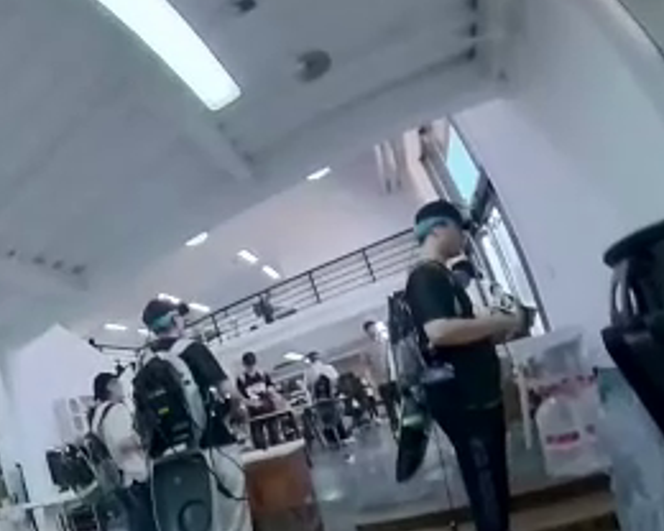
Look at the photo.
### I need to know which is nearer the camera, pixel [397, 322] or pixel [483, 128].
Pixel [397, 322]

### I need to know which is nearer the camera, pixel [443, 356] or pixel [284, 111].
Pixel [443, 356]

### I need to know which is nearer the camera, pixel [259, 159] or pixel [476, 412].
Pixel [476, 412]

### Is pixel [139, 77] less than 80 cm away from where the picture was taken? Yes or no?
No

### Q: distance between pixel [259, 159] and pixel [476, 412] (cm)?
243 cm

